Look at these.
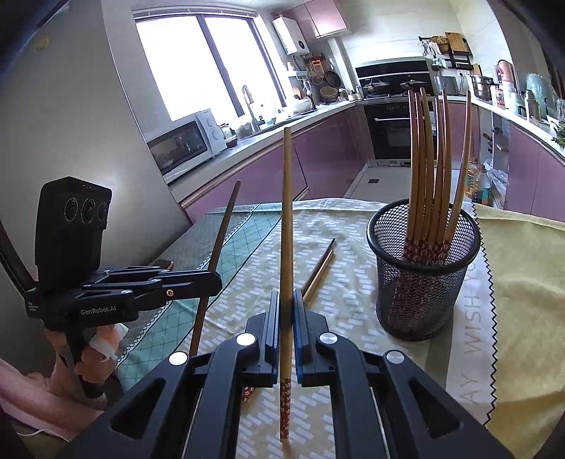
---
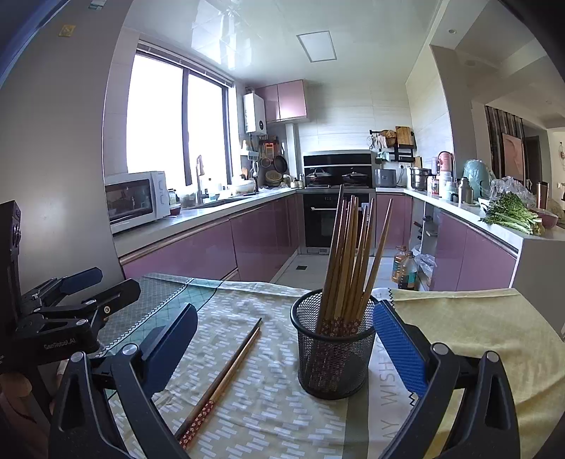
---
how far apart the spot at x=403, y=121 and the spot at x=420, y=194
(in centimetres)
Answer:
approx. 150 cm
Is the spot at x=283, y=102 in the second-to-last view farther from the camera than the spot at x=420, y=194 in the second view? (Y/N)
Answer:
Y
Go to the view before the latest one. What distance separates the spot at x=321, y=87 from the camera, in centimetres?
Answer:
approx. 212 cm
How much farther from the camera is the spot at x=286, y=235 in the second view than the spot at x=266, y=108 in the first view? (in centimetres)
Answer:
65 cm
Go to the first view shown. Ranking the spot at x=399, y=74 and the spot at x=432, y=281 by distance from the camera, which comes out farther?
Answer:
the spot at x=399, y=74
